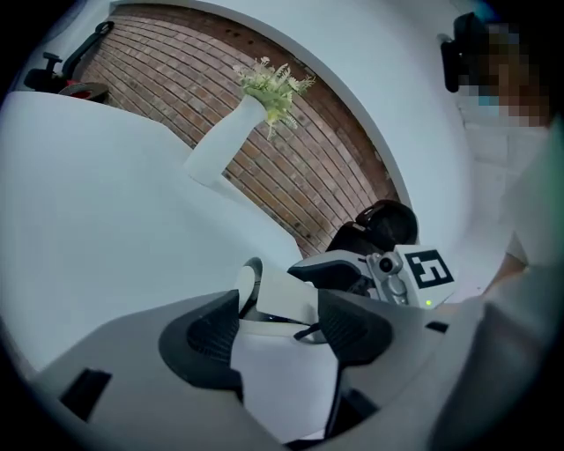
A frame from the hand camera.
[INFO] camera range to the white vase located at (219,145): 26.7 cm
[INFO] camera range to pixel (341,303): 6.7 cm
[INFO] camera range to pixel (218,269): 15.9 cm
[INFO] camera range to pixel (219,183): 40.3 cm
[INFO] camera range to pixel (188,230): 16.4 cm
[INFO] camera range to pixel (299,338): 10.6 cm
